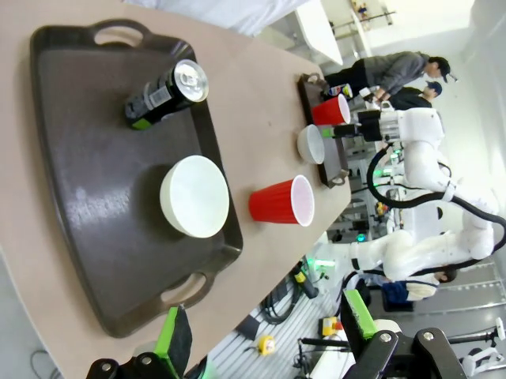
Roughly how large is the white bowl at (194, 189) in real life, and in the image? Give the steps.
Physical span ≈ 10.8 cm
Opposite edges: (194, 155), (194, 237)
Span in the image = 237 - 155 = 82 px
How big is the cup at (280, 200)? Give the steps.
Physical span ≈ 13.2 cm
Opposite edges: (249, 200), (314, 200)
Span in the image = 314 - 249 = 65 px
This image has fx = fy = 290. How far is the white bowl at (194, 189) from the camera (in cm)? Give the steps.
Depth = focal length × physical span / span in the image = 290 × 10.8 / 82 = 38.2 cm
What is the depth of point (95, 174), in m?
0.310
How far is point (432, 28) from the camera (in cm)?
292.9
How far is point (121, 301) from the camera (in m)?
0.315
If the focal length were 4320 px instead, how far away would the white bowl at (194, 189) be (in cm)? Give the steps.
Depth = focal length × physical span / span in the image = 4320 × 10.8 / 82 = 569.0 cm
